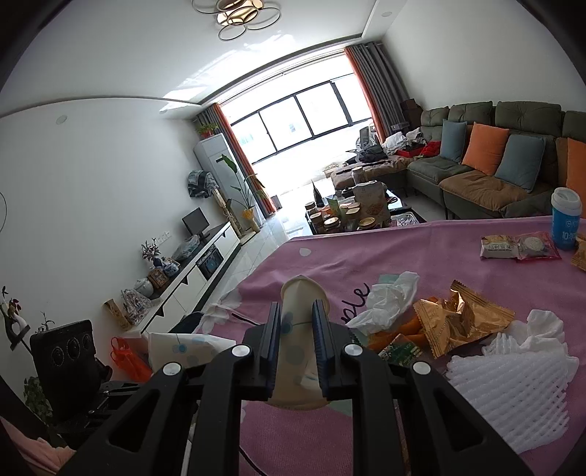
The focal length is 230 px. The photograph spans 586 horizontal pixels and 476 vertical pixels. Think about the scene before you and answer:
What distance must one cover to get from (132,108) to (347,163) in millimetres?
3112

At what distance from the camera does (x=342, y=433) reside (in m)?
0.14

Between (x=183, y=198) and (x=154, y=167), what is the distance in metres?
0.61

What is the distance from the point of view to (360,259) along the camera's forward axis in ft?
1.13

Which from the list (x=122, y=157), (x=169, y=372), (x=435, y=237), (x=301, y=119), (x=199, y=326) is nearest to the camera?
(x=169, y=372)

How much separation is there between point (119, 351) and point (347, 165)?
11.019ft

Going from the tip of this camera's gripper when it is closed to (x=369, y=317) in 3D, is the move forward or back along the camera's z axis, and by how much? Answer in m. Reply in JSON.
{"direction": "forward", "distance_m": 0.086}

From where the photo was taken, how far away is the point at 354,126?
4202mm

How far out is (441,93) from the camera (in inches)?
67.54

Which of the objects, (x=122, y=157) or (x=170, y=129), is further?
(x=170, y=129)

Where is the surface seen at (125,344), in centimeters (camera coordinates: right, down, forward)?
(-130.1, 69.0, 125.7)

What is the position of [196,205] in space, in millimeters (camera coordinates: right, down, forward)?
(-1396, -682, 2919)

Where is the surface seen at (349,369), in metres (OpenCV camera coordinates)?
(0.020, 0.043, 0.074)

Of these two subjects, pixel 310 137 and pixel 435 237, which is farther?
pixel 310 137

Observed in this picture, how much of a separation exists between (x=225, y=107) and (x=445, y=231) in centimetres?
440.5

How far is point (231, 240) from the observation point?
2906 mm

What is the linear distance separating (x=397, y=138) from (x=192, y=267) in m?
2.86

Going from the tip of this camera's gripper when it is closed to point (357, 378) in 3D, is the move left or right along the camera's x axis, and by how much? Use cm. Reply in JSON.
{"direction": "right", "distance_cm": 2.1}

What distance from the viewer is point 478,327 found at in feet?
0.47

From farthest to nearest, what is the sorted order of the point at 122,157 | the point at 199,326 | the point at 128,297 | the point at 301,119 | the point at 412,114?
the point at 301,119 > the point at 412,114 > the point at 122,157 > the point at 128,297 > the point at 199,326

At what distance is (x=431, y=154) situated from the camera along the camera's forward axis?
183.7cm

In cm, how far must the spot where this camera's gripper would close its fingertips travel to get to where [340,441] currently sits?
12.1

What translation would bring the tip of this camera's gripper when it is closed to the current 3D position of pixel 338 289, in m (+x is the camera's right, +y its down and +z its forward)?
(0.060, 0.013, 0.181)

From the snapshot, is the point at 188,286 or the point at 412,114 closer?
the point at 188,286

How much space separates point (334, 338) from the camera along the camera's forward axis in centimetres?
9.2

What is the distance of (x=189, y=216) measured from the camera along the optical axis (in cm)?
260.3

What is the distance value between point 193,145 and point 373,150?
9.247ft
